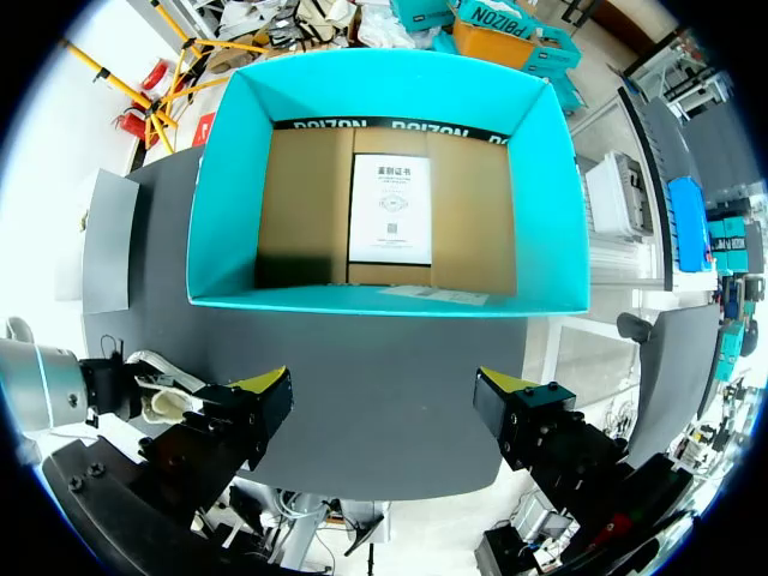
How much is the width of the white card near x=390, y=227? Measure in centimeters. Reply in plain English. The white card near x=390, y=227 is roughly 11.1 centimetres across.
If you stretched a string from the white card near x=390, y=227 straight to the shoebox near x=361, y=198, how long would it be? Measure in centimeters. Reply in plain English. A string stretched from the white card near x=390, y=227 to the shoebox near x=361, y=198 would measure 5.9 centimetres.
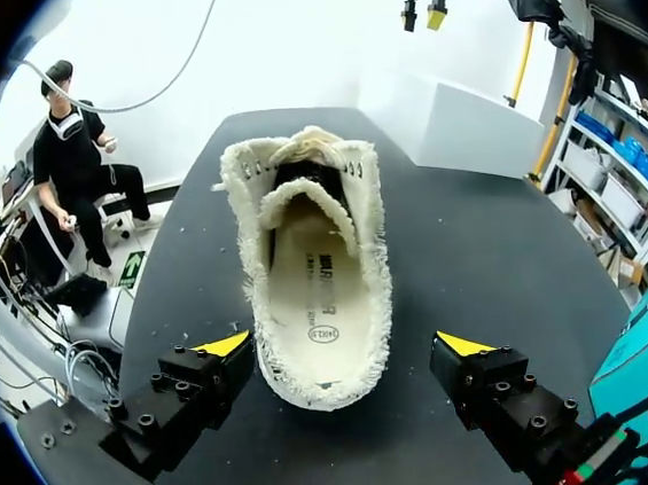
How much is the width of the shoe near x=312, y=193? Measure in centimeters. Reply in plain English. The shoe near x=312, y=193 is roughly 7.2 centimetres across.
If you stretched a string from the insole near x=319, y=306 straight to the shoe near x=312, y=193, how long would it be? Measure in centimeters. Reply in plain English. A string stretched from the insole near x=319, y=306 to the shoe near x=312, y=193 would measure 6.8 centimetres.
